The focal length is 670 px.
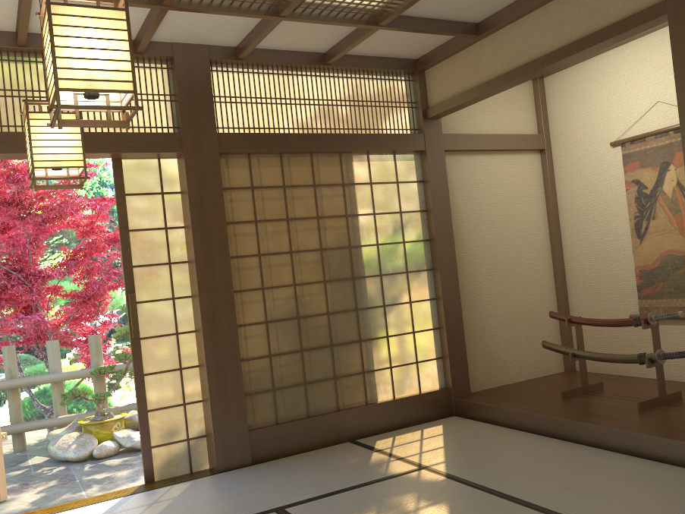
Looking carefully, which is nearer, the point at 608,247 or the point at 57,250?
the point at 608,247

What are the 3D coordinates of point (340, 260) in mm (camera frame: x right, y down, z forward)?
(-18, 24, 5289)

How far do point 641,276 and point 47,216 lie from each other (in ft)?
19.1

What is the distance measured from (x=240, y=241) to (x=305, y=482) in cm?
177

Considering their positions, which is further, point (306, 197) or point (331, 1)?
point (306, 197)

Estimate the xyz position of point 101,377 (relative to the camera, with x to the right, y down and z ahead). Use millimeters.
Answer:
(-2479, 1240, 6940)

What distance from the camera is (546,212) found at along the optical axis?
249 inches

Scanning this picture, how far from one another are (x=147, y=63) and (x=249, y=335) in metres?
2.04

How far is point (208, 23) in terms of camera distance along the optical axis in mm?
4429

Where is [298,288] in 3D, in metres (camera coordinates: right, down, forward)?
(-0.33, 0.24, 5.11)

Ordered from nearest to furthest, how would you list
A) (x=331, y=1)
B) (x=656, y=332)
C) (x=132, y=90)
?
(x=132, y=90)
(x=331, y=1)
(x=656, y=332)

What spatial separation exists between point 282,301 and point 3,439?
2.27 m

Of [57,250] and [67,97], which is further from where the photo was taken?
[57,250]

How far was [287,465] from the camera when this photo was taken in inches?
182

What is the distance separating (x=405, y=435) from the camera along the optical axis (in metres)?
5.07

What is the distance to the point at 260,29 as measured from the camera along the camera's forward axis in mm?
4484

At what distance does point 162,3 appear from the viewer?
3.86 m

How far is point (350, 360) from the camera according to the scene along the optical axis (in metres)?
5.27

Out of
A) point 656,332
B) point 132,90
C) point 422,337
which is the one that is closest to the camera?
point 132,90

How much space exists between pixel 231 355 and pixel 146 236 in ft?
3.36

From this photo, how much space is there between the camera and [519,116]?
6243mm

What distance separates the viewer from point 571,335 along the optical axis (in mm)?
6255

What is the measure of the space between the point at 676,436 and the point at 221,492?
2.73 m
